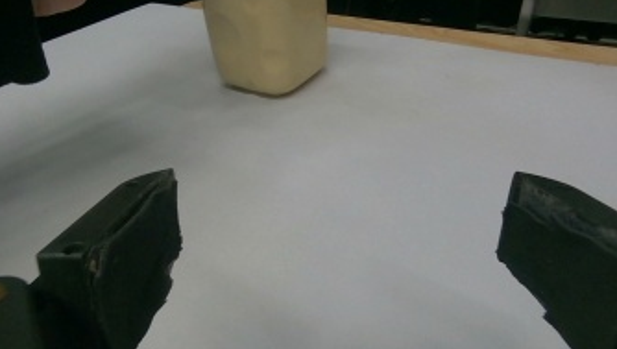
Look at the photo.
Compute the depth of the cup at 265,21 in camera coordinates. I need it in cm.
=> It's about 29.3 centimetres away.
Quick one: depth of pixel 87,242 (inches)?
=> It's 2.5 inches away.
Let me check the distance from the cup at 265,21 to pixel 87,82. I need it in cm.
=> 22.0 centimetres
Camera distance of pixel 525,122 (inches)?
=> 11.0 inches from the camera.
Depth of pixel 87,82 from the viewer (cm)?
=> Pixel 87,82 sits about 40.0 centimetres away.
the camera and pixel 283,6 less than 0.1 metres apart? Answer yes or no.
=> no
